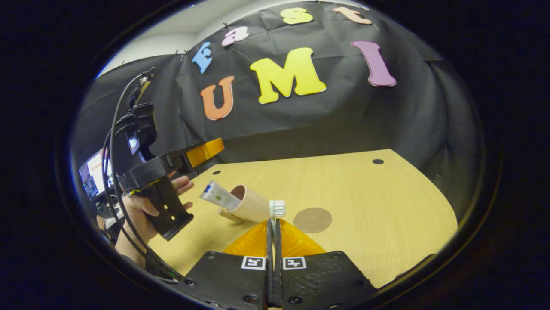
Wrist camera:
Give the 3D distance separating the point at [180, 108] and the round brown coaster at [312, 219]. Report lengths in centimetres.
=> I'd say 131 cm.
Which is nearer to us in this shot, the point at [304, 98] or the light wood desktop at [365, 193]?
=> the light wood desktop at [365, 193]
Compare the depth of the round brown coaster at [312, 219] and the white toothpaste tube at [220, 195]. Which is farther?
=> The round brown coaster is deeper.
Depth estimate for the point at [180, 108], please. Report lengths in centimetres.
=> It's roughly 92 cm from the lens.
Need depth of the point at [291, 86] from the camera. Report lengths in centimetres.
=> Roughly 60 cm.
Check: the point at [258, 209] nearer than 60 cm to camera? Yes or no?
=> Yes.
